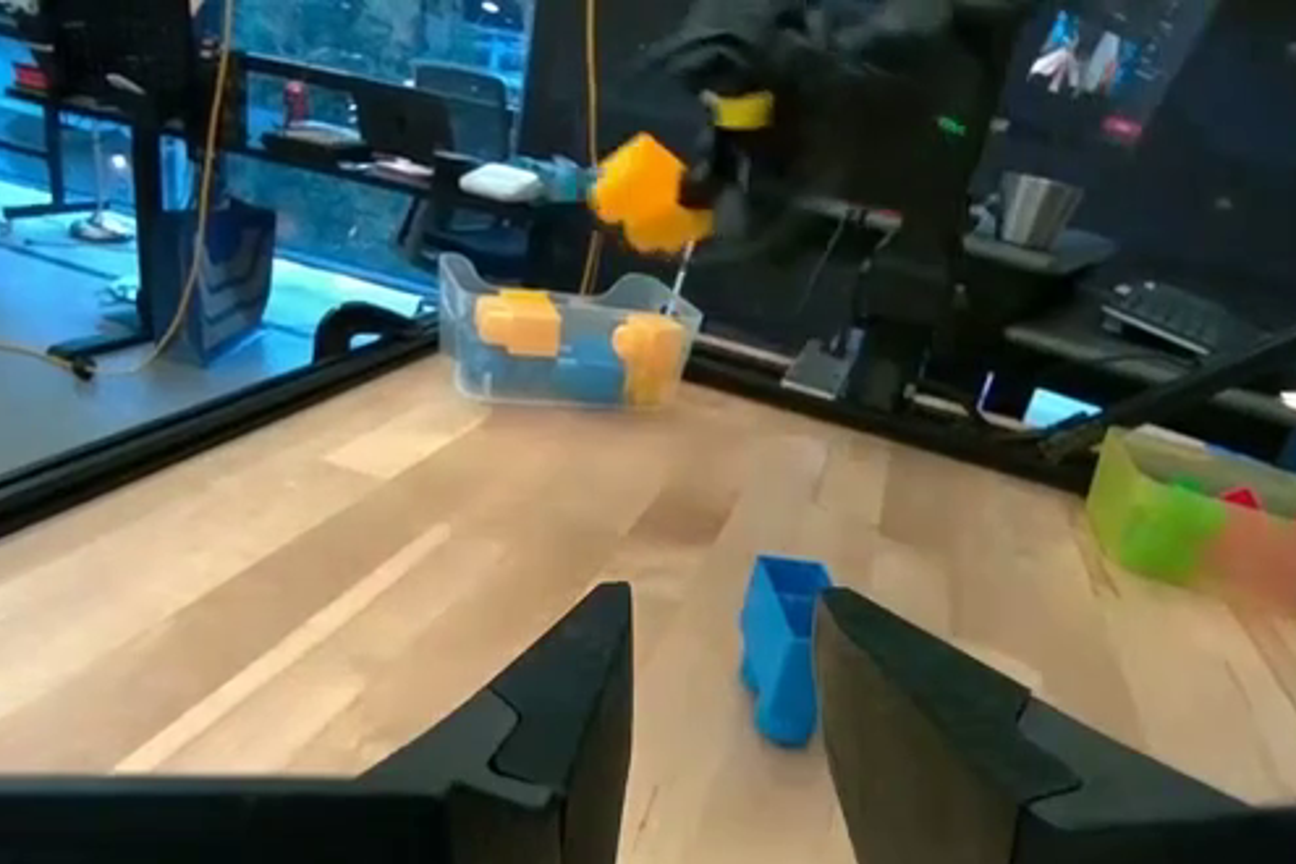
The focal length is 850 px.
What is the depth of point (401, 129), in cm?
233.6
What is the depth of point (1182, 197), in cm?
279.1
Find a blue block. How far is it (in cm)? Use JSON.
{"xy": [789, 579], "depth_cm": 38.4}
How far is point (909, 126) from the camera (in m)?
0.383
